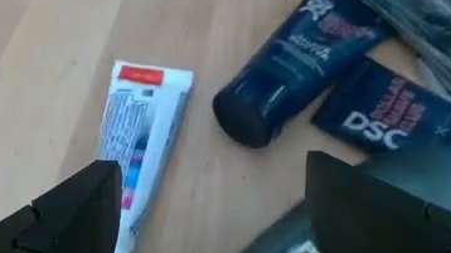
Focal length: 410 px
Which direction, left or right, aligns the end effector with the white toothpaste tube at (139, 135)? Tell me briefly.
Answer:
Left!
How far past the fingertips, in the pointing direction, is the white toothpaste tube at (139, 135)? A rough figure will do. Tell me briefly.
Answer:
49mm more.
